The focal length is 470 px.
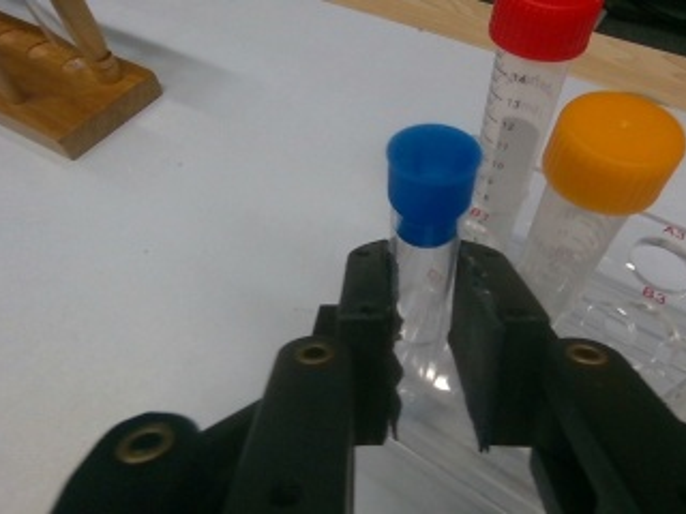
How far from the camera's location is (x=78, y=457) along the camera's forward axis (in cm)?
16.8

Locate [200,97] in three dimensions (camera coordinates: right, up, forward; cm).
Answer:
(-8.4, 9.5, 28.4)

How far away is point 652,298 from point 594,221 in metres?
0.139

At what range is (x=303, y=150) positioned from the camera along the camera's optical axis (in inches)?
9.92

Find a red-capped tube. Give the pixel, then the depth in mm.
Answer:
(530, 118), 107 mm

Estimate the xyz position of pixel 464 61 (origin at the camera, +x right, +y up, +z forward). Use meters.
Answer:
(0.078, 0.126, 0.292)

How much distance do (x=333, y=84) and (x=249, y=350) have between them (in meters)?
0.175

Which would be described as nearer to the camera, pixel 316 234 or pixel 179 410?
pixel 179 410

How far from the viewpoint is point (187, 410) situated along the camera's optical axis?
0.175m

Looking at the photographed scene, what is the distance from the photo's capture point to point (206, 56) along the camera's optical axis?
0.309 metres

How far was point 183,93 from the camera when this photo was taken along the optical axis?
0.942 feet

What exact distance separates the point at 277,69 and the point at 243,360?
0.636ft

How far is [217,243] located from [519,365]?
0.562 ft

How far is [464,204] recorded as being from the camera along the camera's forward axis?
67 mm

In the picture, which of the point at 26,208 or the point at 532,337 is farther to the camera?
the point at 26,208

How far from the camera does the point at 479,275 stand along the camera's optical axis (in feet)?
0.285

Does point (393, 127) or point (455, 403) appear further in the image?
point (393, 127)

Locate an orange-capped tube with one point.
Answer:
(599,193)

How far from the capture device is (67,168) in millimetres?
254

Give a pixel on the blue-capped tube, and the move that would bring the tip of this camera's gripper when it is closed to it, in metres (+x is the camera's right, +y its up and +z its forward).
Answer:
[427,230], offset (-0.004, 0.010, -0.040)
